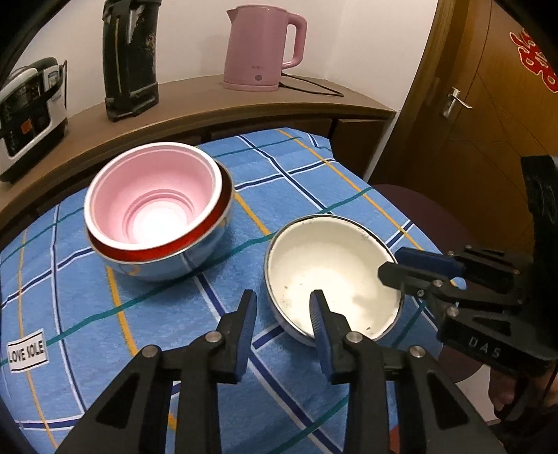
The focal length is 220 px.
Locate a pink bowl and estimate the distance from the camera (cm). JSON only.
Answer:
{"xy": [153, 199], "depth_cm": 19.0}

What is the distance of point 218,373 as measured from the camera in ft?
0.213

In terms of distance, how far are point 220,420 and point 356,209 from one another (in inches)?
10.54

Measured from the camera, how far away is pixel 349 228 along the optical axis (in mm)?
172

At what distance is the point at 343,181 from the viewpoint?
29.7 centimetres

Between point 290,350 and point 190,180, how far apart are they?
17.4cm

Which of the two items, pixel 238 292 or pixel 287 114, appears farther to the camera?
pixel 287 114

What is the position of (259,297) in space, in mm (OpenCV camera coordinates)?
(-17, 46, 170)

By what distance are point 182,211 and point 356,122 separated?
55.6 centimetres

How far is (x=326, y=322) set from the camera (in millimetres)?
92

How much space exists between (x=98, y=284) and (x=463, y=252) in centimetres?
31.8

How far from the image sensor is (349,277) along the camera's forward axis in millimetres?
182

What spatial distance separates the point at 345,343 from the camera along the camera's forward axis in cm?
7.5

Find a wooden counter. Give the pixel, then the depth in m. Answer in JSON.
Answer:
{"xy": [216, 101], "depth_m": 0.331}

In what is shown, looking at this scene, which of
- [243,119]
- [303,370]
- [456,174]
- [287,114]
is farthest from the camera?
[456,174]

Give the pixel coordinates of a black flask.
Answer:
(128, 59)

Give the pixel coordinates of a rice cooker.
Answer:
[31,115]

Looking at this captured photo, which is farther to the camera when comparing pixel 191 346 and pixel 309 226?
pixel 309 226

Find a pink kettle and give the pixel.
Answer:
(262,49)

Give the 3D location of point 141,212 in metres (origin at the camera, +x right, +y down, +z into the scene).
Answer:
(-0.137, -0.027, 0.179)

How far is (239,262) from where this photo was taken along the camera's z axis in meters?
0.187

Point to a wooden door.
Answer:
(488, 104)

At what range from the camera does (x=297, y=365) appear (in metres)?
0.139
